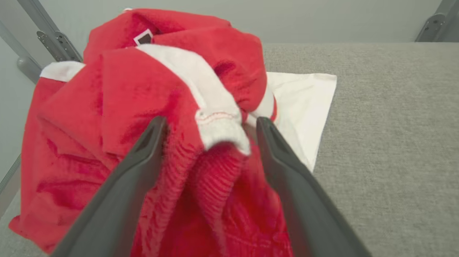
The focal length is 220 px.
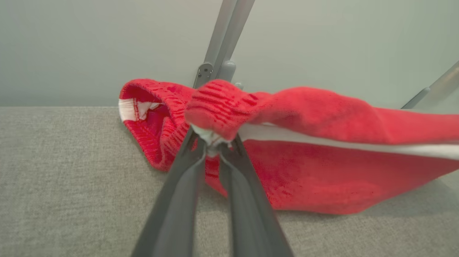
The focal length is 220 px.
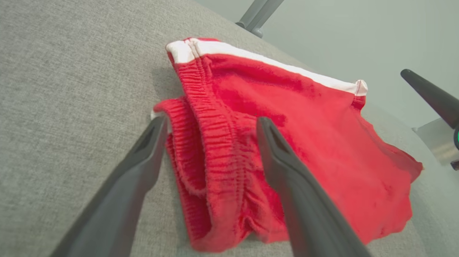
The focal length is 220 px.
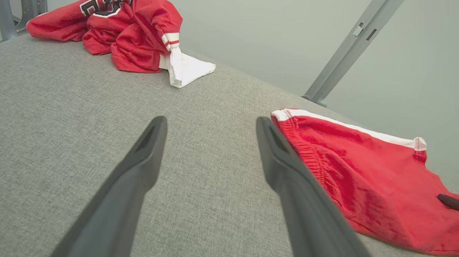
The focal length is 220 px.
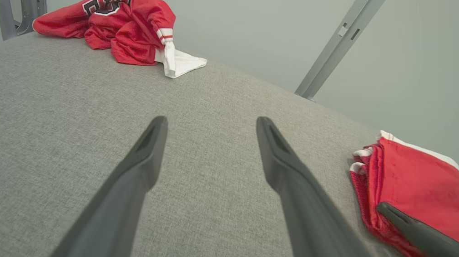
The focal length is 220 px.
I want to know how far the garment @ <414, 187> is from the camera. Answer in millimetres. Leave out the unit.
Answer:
272
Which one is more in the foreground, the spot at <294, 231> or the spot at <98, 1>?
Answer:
spot at <294, 231>
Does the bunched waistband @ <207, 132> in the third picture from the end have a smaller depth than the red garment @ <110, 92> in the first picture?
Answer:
nope
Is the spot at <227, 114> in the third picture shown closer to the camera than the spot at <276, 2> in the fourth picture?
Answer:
yep
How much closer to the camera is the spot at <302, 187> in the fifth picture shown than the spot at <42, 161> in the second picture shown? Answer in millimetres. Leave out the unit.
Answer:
44
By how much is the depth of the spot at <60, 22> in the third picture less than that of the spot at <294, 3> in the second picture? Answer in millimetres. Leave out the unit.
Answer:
345
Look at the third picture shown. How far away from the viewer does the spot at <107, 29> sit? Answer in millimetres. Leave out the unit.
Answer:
152
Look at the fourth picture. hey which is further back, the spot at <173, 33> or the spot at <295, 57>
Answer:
spot at <295, 57>
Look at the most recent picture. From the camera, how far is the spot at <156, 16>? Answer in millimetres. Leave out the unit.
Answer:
280
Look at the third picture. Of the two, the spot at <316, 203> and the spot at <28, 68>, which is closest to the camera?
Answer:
spot at <316, 203>
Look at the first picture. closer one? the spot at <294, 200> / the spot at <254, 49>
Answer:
spot at <294, 200>
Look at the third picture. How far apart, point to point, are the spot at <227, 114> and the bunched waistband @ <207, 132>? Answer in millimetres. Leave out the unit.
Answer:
20
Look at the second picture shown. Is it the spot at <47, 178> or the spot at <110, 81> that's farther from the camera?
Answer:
spot at <110, 81>
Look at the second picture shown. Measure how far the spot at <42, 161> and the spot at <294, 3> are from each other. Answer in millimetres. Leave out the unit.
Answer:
528
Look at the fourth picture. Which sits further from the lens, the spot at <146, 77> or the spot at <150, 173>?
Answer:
spot at <146, 77>
